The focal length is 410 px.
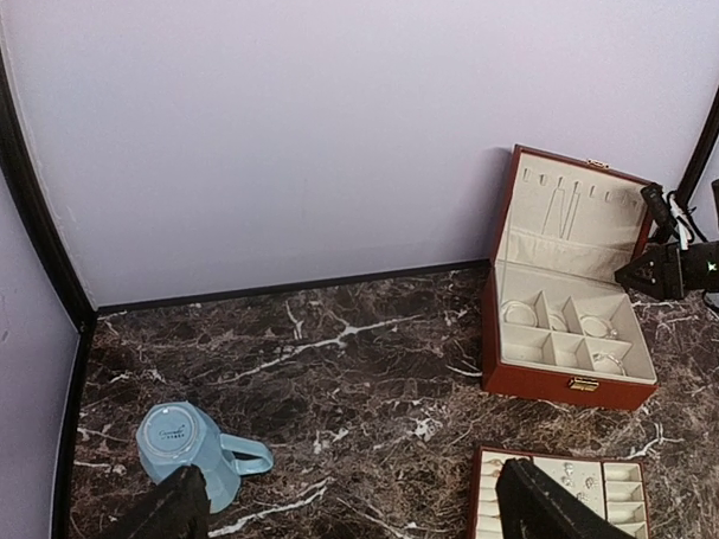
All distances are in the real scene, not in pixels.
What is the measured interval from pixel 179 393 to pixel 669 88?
2.970 feet

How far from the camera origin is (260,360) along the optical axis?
47.5 cm

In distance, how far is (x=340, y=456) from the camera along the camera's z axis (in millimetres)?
390

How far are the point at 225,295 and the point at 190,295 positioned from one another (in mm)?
64

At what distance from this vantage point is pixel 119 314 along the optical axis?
50.4 centimetres

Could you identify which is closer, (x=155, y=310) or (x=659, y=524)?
(x=659, y=524)

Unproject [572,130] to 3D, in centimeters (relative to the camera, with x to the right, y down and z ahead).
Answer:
(33.0, -21.3, 54.4)

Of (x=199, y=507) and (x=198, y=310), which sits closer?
(x=199, y=507)

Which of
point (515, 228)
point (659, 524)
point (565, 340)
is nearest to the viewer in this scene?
point (659, 524)

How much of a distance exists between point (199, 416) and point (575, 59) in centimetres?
62.2

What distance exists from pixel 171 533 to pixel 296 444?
13.89 inches

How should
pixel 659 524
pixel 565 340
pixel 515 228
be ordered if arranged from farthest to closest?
pixel 515 228 > pixel 565 340 > pixel 659 524

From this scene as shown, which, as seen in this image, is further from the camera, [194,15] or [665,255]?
[665,255]

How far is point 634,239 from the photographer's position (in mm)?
514

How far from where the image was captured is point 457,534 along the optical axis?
0.330 metres

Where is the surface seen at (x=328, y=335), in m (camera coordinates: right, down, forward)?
(-0.039, 0.085, 0.514)

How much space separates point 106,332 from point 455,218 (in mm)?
533

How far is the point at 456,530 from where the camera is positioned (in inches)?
13.16

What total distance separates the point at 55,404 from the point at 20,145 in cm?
32.6

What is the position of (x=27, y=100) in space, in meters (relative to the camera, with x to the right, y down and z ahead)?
(-0.372, -0.193, 0.323)

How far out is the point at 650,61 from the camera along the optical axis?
0.487m

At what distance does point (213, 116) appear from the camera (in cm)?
41.2

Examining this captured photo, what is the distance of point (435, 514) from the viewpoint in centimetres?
34.6
